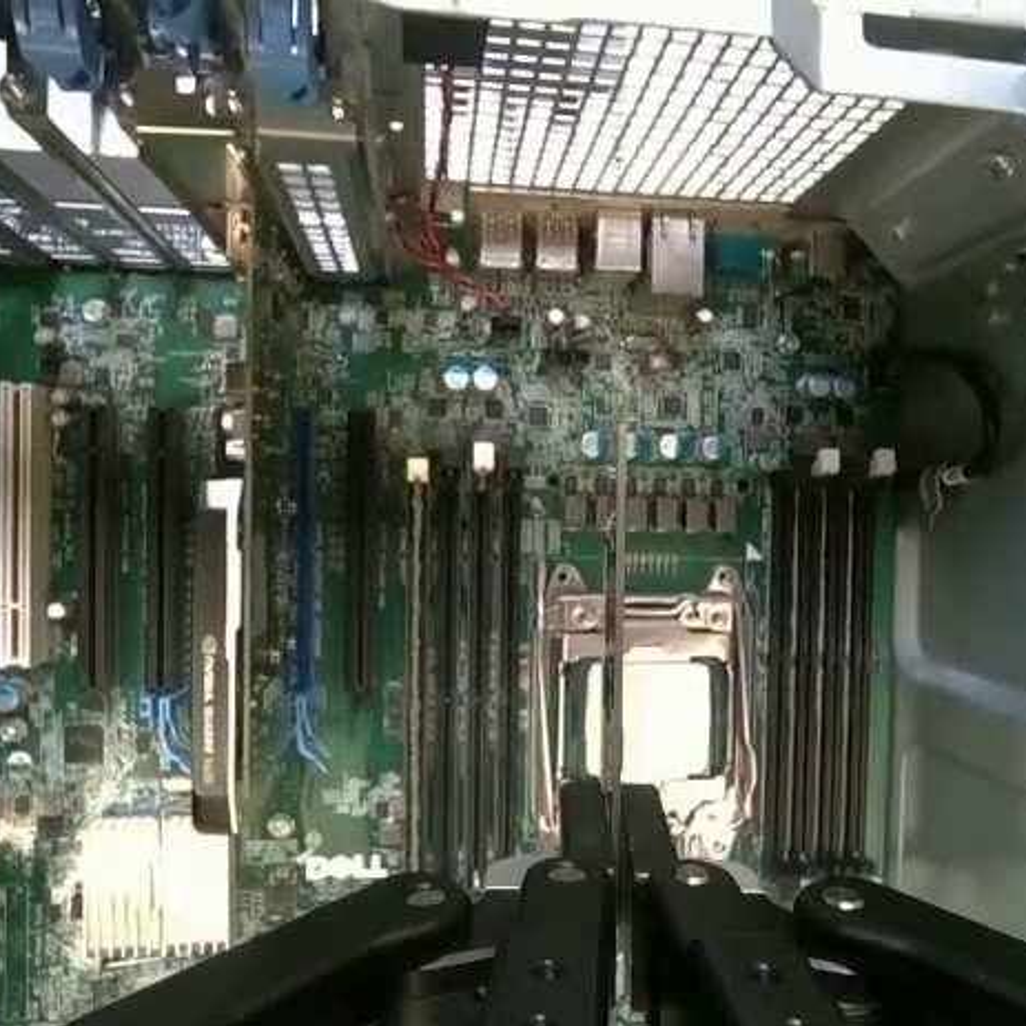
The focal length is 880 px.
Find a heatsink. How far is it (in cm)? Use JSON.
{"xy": [147, 887], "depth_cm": 27.2}
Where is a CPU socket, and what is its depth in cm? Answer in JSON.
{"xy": [668, 721], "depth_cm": 29.4}
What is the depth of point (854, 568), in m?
0.307
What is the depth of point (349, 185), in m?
0.201
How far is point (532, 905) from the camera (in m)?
0.099
